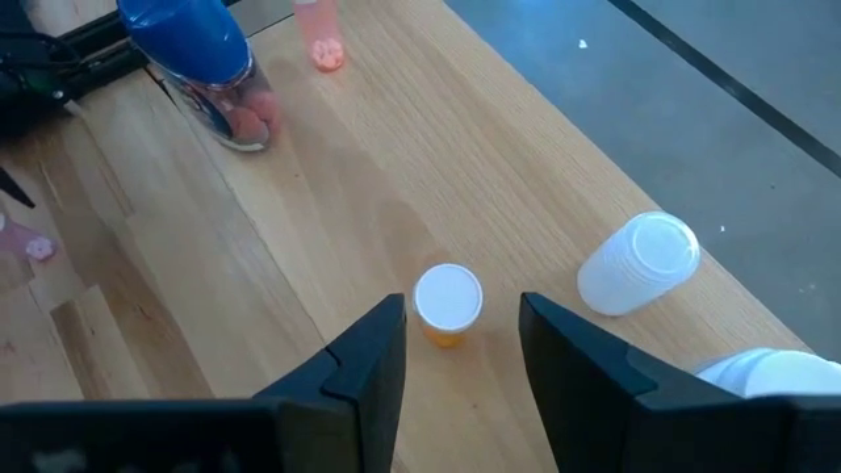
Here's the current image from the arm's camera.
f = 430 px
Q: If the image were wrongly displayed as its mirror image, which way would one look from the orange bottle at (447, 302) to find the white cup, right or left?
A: left
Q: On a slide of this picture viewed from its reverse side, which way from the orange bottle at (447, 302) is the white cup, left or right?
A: left
